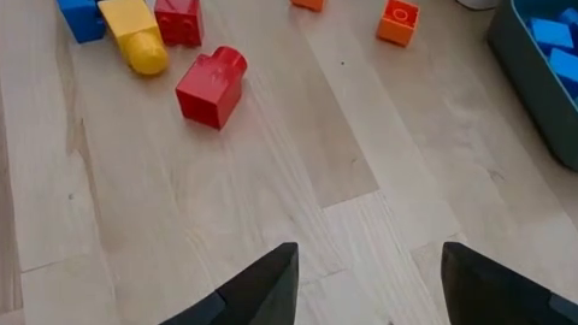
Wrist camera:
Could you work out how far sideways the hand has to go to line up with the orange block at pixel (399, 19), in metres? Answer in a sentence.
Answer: The arm's lateral step to align the jaws with the orange block at pixel (399, 19) is 0.047 metres to the right.
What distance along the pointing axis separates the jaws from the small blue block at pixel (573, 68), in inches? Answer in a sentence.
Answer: Along the tool axis, the small blue block at pixel (573, 68) sits beyond the tool tip by 10.1 inches.
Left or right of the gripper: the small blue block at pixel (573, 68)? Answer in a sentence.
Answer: The side of the gripper that the small blue block at pixel (573, 68) is on is the right.
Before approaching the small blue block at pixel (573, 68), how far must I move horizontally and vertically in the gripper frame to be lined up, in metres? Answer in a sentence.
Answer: In the gripper frame, pointing the fingers straight at the small blue block at pixel (573, 68) calls for a shift of 0.198 metres to the right and 0.038 metres up.
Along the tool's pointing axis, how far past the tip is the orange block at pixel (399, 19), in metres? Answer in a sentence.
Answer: Ignoring sideways offset, the orange block at pixel (399, 19) is ahead of the fingertips along the gripper's pointing direction by 0.283 metres.
